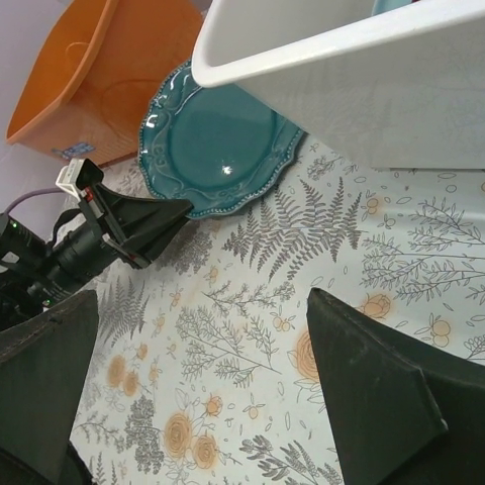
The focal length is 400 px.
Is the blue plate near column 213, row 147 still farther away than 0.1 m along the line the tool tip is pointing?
Yep
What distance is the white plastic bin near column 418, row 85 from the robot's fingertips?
Approximately 0.134 m
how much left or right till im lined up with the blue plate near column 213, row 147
Right: 0.008 m
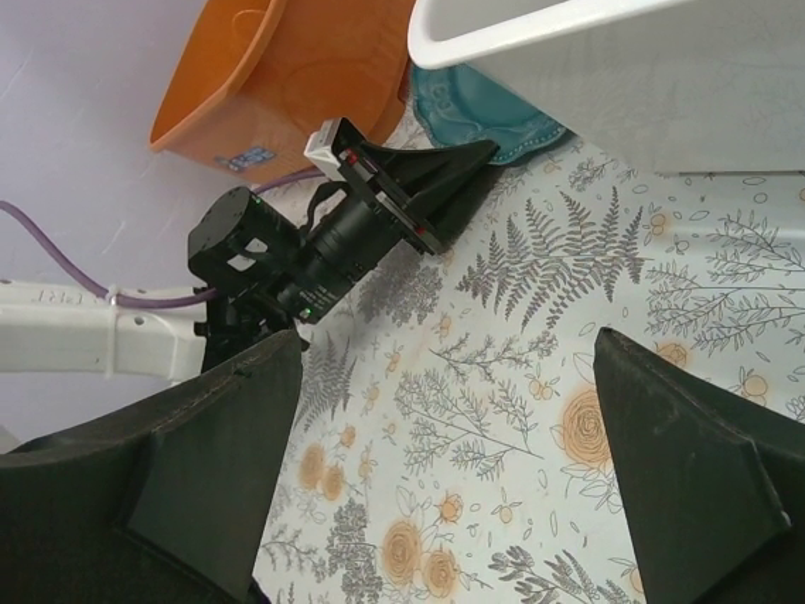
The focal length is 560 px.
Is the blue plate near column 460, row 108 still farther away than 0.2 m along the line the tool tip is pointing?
Yep
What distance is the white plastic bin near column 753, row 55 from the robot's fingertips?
Approximately 0.133 m
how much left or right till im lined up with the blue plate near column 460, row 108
Right: 0.006 m
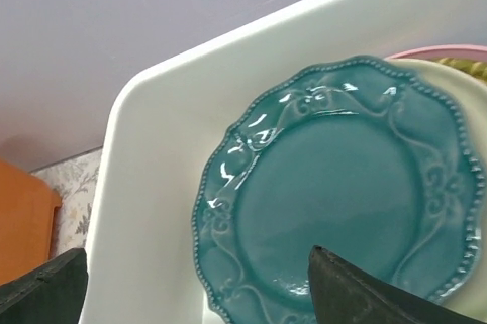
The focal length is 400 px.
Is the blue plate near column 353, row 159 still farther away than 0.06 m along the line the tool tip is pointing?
Yep
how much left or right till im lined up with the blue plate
Right: 0.100 m
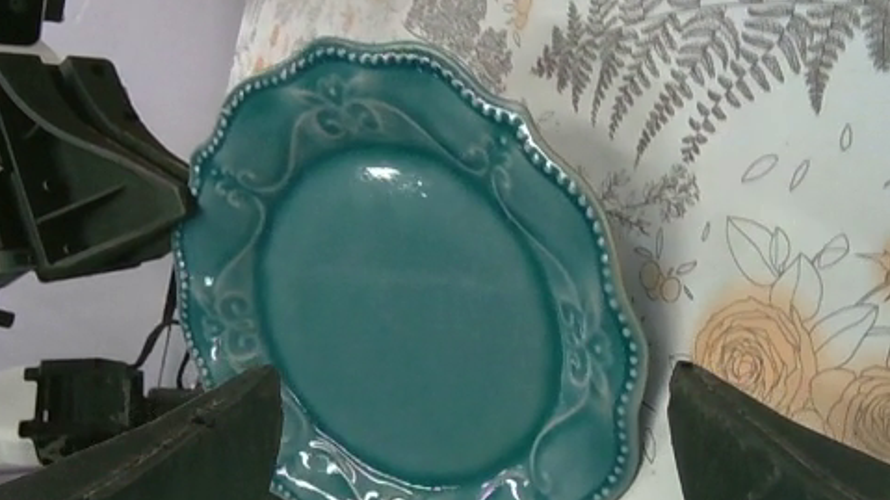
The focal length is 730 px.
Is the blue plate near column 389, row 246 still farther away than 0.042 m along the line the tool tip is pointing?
Yep
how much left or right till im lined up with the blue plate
Left: 0.032 m
